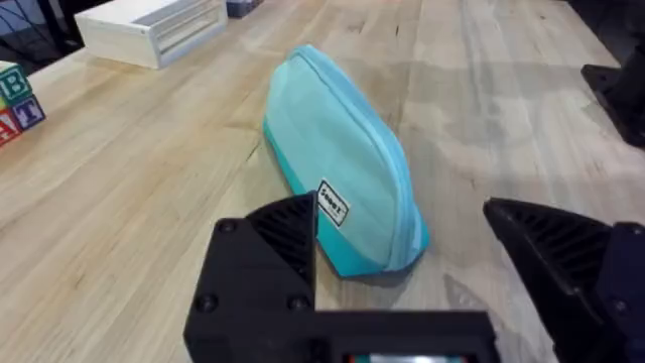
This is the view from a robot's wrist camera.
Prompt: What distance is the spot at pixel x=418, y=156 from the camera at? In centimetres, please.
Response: Close to 39.4 centimetres.

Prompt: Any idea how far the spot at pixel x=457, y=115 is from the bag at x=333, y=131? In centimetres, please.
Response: approx 29.2 centimetres

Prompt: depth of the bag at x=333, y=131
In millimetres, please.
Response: Depth: 249 millimetres.

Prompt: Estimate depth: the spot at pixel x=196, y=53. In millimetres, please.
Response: 585 millimetres.

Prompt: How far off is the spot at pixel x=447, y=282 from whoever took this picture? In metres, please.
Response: The depth is 0.266 metres.

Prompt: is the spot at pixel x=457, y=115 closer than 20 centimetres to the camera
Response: No

